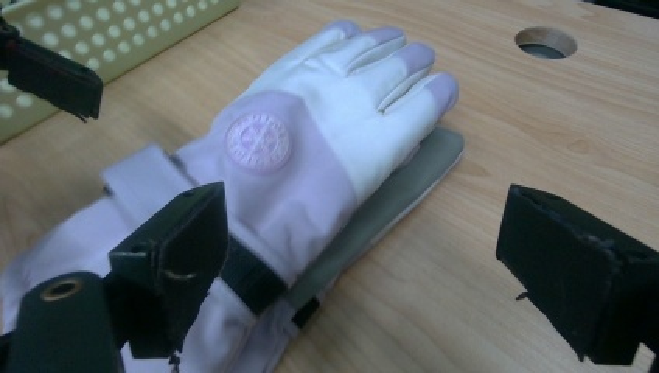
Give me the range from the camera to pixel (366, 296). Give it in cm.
18.4
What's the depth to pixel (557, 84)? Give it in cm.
26.7
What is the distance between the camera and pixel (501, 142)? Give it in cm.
23.7
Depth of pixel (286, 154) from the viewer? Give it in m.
0.153
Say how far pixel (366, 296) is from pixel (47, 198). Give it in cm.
23.4
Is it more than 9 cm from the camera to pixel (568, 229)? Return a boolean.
False
